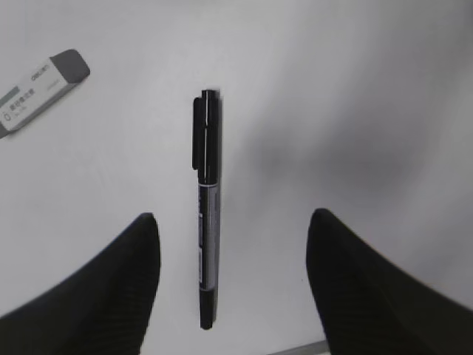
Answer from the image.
**Question:** If this photo were printed on thin paper and viewed from the front, which side would the close eraser be on, left or right?
[1] right
[2] left
**Answer:** 2

**Question:** With col = 1 - int(2 * x / width), which index would the close eraser get, column 0 or column 1?
[1] column 0
[2] column 1
**Answer:** 2

